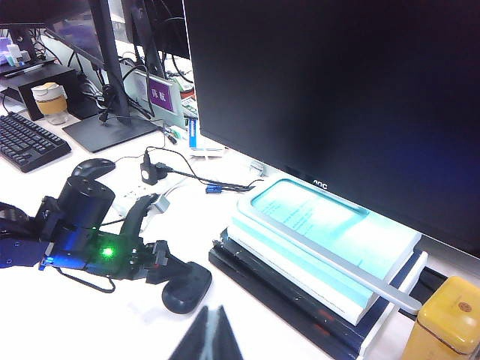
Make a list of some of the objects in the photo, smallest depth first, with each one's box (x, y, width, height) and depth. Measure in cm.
- yellow plastic container: [401, 277, 79, 83]; 36.9 cm
- black computer monitor: [184, 0, 296, 274]; 37.3 cm
- light blue book: [228, 178, 192, 147]; 50.9 cm
- black power adapter: [140, 152, 32, 33]; 76.2 cm
- black computer monitor: [38, 0, 120, 152]; 90.1 cm
- black keyboard: [0, 112, 71, 60]; 95.8 cm
- purple name plate: [148, 78, 25, 34]; 100.5 cm
- black computer monitor: [122, 0, 68, 58]; 101.7 cm
- black monitor stand: [122, 0, 43, 78]; 102.4 cm
- black monitor stand: [63, 0, 96, 152]; 105.7 cm
- black monitor stand: [9, 25, 29, 37]; 126.1 cm

